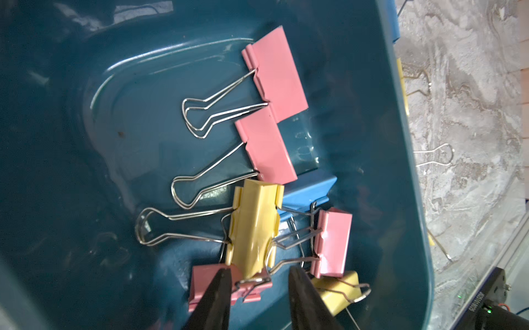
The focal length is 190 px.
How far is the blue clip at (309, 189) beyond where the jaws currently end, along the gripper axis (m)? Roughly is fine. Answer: 0.05m from the fingertips.
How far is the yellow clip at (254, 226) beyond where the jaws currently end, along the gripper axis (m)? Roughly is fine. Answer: 0.02m from the fingertips.
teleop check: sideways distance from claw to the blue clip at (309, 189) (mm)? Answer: Around 36mm to the right.
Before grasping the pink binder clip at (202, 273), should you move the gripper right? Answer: No.
